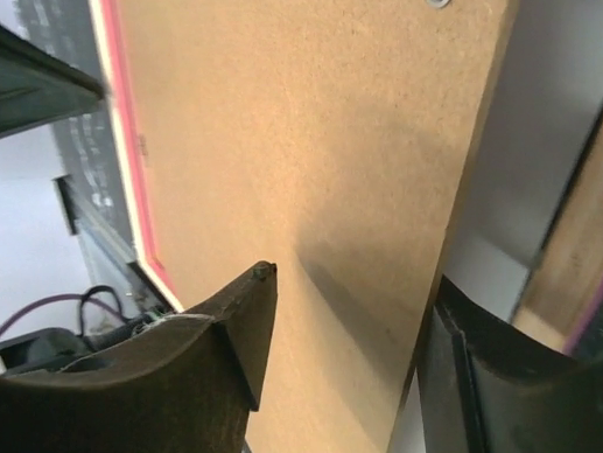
1. For this image, determine the depth of the point at (318, 293). In cm, please.
16.7
2. For this image, determine the depth of the point at (401, 136). In cm, please.
11.1
3. For this image, determine the depth of the point at (386, 347). In cm, please.
13.9
4. For this image, determine the depth of the point at (570, 103). In cm, please.
12.9
